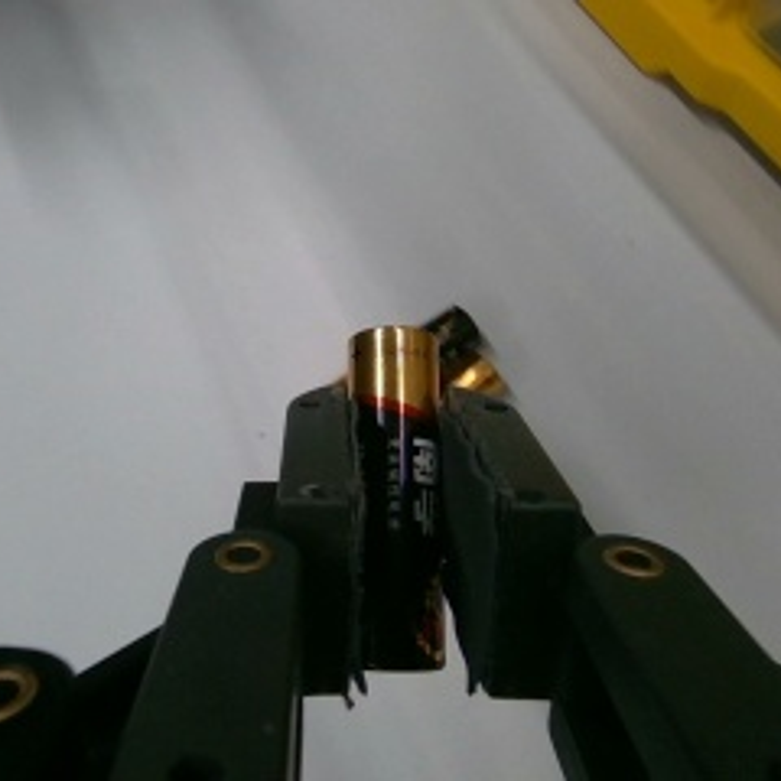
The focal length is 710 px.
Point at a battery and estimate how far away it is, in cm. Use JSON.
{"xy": [395, 359], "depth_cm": 11.0}
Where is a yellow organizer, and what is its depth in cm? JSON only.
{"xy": [691, 40], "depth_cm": 21.4}
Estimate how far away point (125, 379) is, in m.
0.217
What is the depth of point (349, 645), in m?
0.078
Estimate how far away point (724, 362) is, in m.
0.194
